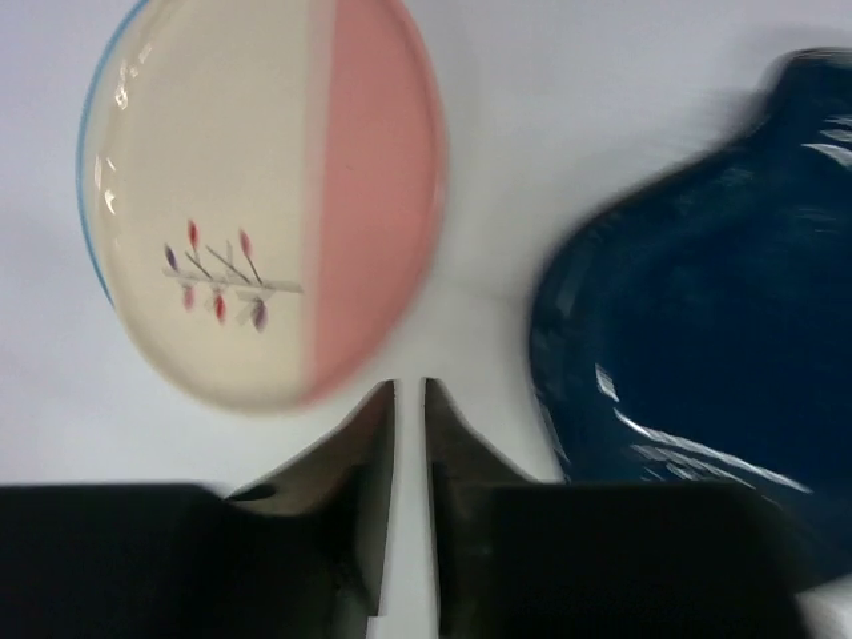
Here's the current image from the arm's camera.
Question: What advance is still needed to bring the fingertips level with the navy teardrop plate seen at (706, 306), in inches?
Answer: 1.8

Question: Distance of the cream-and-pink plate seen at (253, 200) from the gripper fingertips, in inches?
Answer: 6.3

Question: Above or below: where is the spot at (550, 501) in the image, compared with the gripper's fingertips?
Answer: below

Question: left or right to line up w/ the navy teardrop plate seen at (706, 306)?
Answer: right

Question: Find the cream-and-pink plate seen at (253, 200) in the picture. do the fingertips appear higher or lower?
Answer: lower

